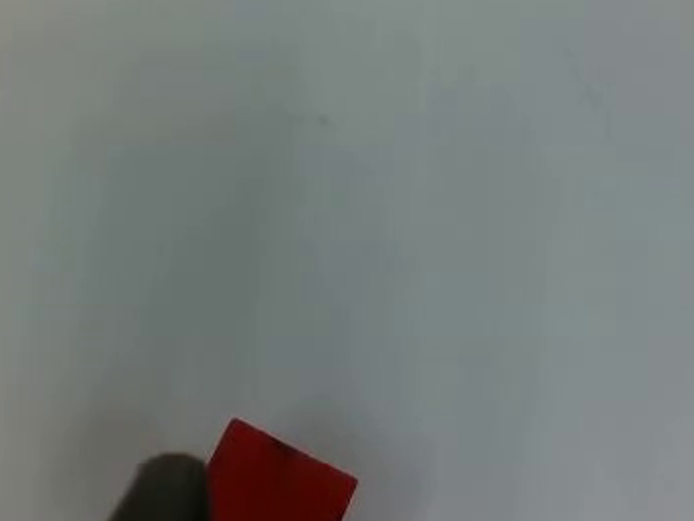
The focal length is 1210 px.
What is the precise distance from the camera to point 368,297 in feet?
1.657

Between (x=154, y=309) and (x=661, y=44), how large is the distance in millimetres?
277

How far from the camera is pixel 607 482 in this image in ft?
1.597

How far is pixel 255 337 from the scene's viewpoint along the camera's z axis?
0.490 m

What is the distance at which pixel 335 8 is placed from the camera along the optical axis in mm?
569

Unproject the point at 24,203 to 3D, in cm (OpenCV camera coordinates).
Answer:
(-13.5, -2.4, 49.9)

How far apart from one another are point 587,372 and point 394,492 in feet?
0.319

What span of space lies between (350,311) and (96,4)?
0.615ft

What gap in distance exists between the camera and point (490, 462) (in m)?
0.482

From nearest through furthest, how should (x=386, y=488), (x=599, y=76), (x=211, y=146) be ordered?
(x=386, y=488) < (x=211, y=146) < (x=599, y=76)

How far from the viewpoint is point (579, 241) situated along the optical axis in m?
0.533

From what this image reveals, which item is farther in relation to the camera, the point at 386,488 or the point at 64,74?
the point at 64,74

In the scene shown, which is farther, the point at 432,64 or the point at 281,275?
the point at 432,64

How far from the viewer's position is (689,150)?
56.4 centimetres

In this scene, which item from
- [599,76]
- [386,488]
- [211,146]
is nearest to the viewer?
[386,488]

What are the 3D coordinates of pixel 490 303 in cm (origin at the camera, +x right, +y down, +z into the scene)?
(6.0, 1.8, 51.3)

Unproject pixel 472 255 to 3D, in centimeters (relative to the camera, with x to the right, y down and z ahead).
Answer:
(5.3, -0.2, 52.2)

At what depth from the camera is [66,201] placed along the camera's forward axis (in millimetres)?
503

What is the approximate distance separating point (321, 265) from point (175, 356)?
7.3 cm

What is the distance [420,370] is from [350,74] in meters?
0.145

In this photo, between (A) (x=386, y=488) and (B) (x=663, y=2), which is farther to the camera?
(B) (x=663, y=2)

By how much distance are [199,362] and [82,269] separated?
6.3cm

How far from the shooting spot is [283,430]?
474 mm
